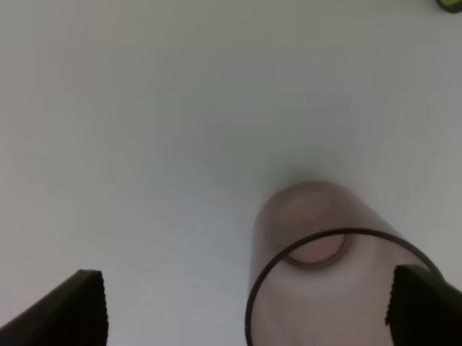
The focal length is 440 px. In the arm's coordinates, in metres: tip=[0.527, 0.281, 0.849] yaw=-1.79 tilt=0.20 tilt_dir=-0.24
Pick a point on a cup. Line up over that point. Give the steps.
Cup: pixel (325, 267)
Where the gripper would land: (239, 191)
Offset right in the image ~ 0.048 m
Offset up in the image ~ -0.045 m
Image right, in the arm's axes = (cos(yaw), sin(yaw)) = (cos(-1.79), sin(-1.79)) = (-0.217, -0.976)
Image up, in the arm's axes = (-sin(yaw), cos(yaw)) = (0.976, -0.217)
Move = offset right * image right + offset up * image up = 0.048 * (-0.217, -0.976) + (-0.045) * (0.976, -0.217) = (-0.054, -0.037) m
Target = tip + move = (0.527, 0.281) + (-0.054, -0.037) = (0.473, 0.244) m
Length of the move = sqrt((-0.054)**2 + (-0.037)**2) = 0.065 m
Lined up before moving (within 0.02 m)? 0.065 >= 0.02, so no
